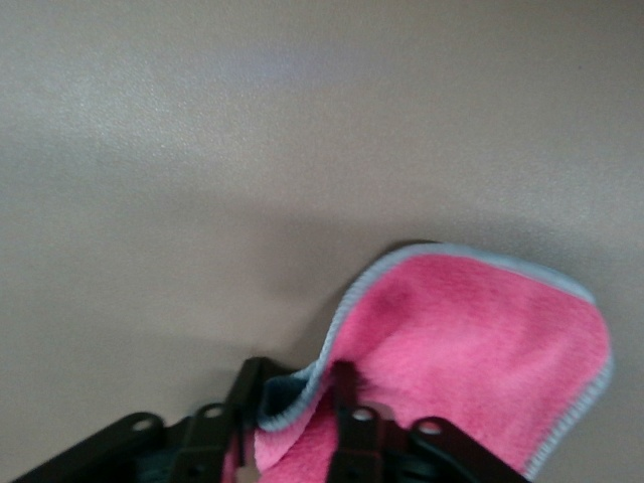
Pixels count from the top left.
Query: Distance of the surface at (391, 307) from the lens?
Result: 5.5 in
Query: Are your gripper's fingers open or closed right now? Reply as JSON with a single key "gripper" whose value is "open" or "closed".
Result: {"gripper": "open"}
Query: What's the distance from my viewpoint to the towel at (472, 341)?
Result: 5.5 in
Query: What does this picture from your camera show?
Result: Black gripper fingers are at the bottom of the view next to a soft pink cloth with a grey-blue edge, against a plain greyish-beige surface.
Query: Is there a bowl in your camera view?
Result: No, there's no bowl.
